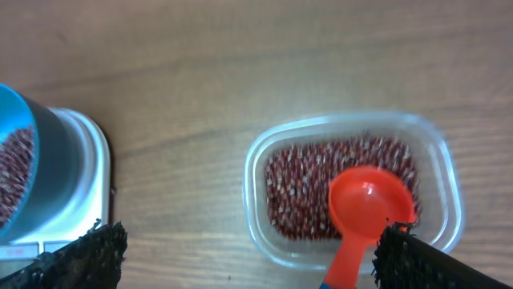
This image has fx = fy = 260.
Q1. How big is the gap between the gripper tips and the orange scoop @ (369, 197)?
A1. About 0.168 metres.

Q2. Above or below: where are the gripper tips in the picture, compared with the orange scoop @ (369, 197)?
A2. Below.

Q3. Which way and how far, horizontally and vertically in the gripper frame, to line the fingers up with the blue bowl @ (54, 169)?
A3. Left 0.189 metres; down 0.052 metres.

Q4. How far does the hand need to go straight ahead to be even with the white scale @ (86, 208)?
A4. About 0.165 metres.

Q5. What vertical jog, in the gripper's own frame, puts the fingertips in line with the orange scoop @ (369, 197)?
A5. Down 0.067 metres.

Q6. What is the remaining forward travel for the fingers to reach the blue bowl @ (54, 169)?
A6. About 0.137 metres.

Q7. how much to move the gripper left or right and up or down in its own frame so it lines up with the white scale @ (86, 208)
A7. Left 0.194 metres; down 0.120 metres.

